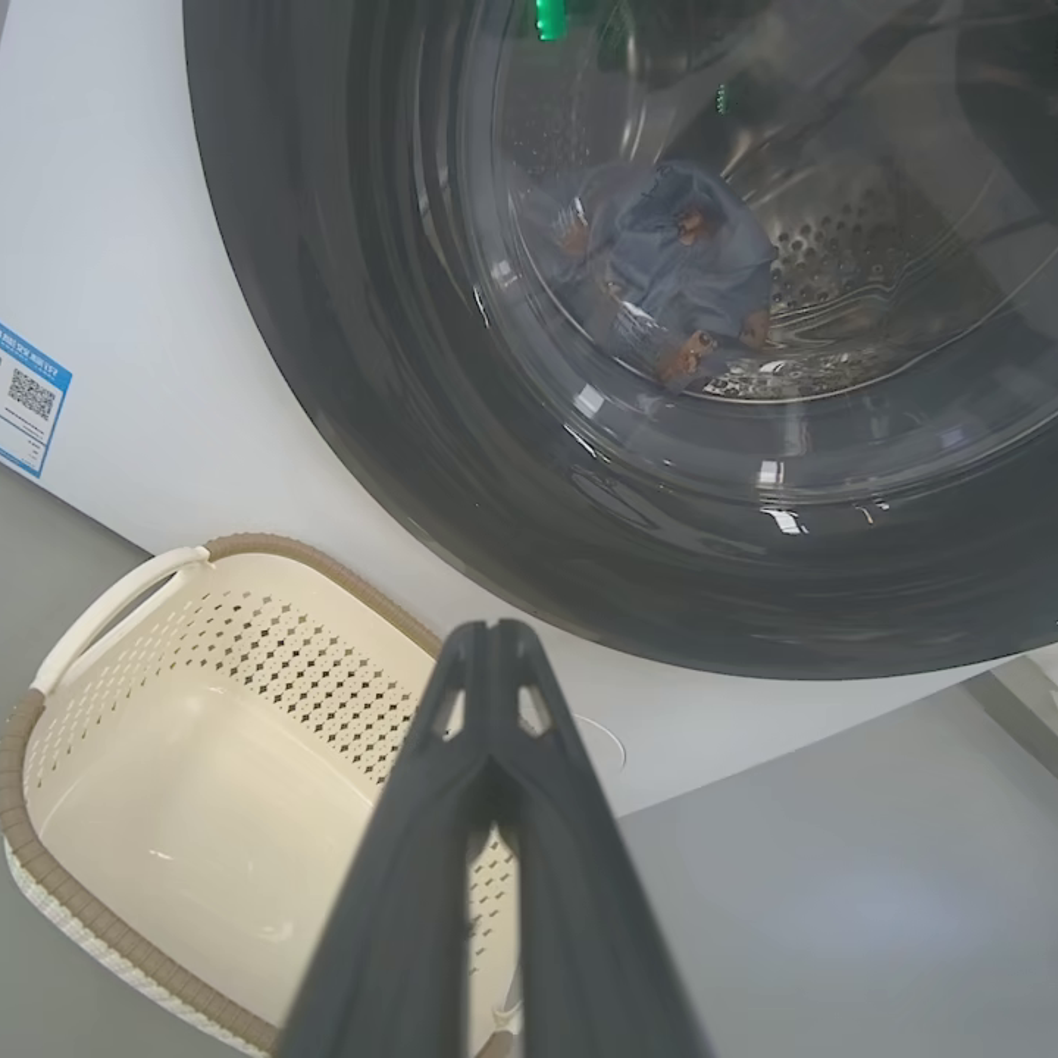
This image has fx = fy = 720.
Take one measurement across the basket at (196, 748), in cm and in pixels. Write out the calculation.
Physical size ~ 22.4 cm
Opposite edges: (105, 965), (286, 539)
Size in the image = sqrt((286 - 105)**2 + (965 - 539)**2) = 463 px
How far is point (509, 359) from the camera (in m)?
0.345
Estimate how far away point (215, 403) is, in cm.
39.4
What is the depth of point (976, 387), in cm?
34.0
